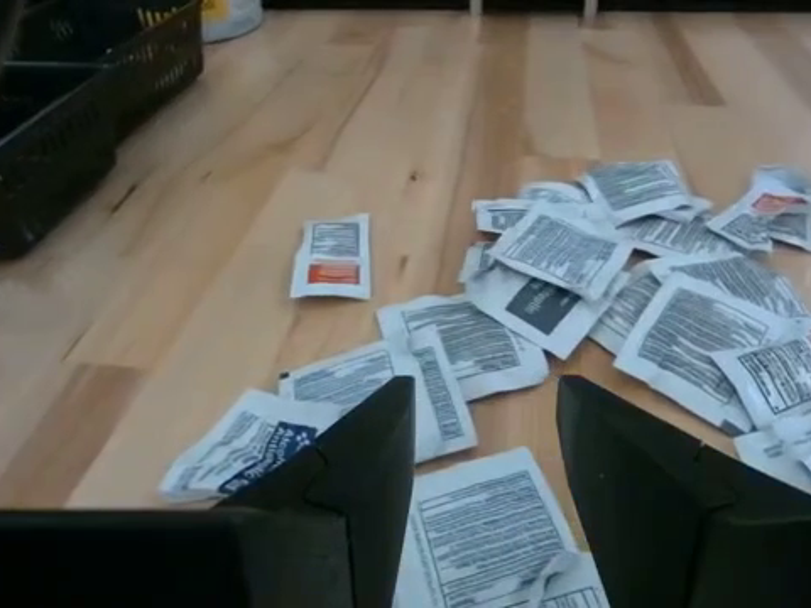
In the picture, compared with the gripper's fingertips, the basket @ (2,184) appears higher.
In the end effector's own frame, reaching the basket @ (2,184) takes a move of 194 mm to the left, 27 mm up and 134 mm forward.
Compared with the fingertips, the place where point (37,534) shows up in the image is lower.
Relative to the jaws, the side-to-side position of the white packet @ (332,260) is 58 mm to the left.
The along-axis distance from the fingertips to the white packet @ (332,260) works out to 138 mm.
